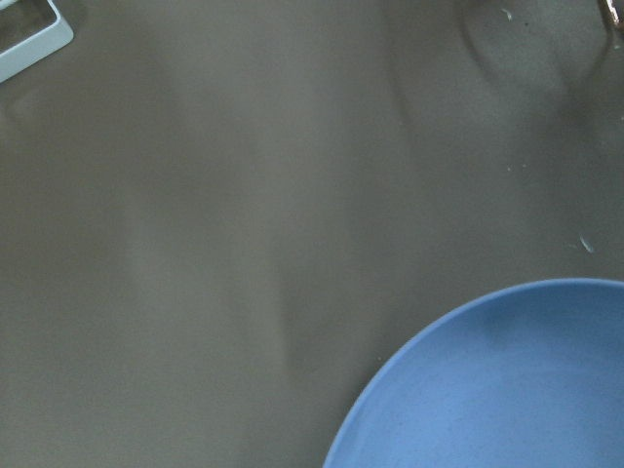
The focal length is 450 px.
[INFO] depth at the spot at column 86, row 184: 22 cm
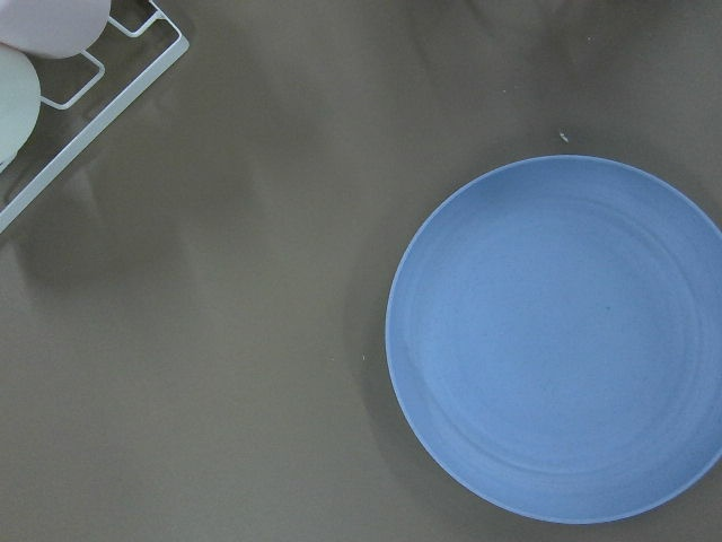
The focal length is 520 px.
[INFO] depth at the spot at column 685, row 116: 35 cm
